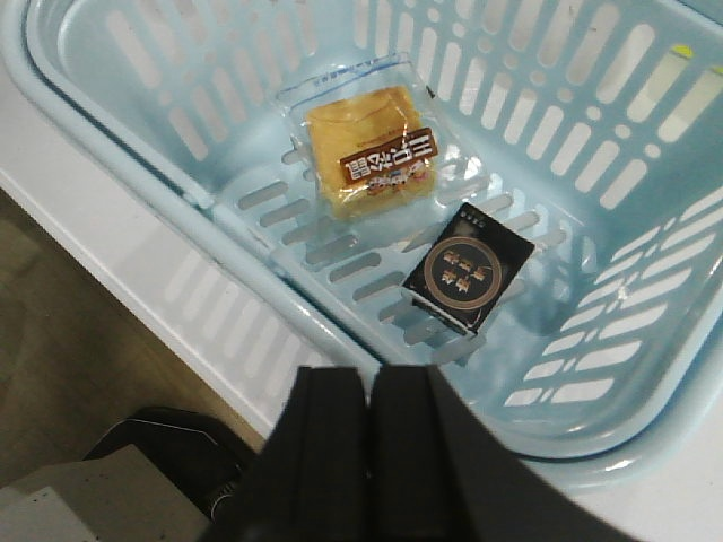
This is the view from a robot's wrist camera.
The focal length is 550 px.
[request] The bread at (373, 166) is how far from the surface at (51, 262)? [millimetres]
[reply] 1084mm.
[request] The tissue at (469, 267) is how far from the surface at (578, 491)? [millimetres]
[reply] 197mm.
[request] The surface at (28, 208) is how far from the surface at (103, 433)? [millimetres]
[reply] 798mm.
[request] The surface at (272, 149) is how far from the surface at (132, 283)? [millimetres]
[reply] 140mm.
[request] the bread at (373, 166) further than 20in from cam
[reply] No.
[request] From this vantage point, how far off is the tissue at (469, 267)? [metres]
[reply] 0.353m.
